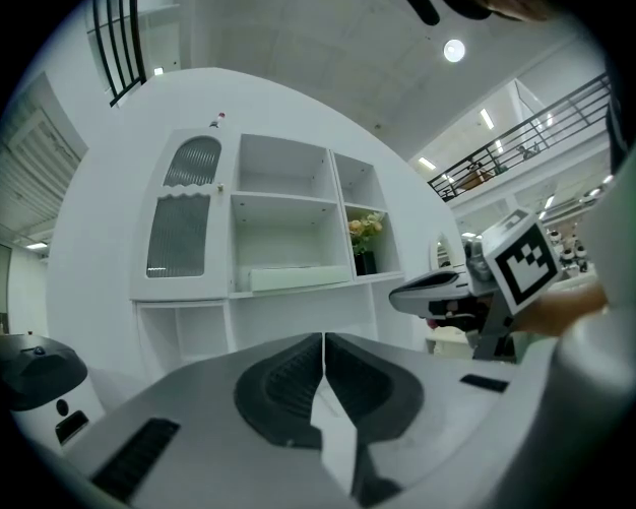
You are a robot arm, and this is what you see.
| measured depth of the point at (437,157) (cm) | 412.6 |
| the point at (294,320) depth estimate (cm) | 64.6 |
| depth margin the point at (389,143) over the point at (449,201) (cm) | 68.3 |
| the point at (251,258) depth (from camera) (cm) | 64.1 |
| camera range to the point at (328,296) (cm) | 73.9 |
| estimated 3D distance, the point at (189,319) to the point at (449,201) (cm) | 546.2 |
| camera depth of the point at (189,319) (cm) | 47.8 |
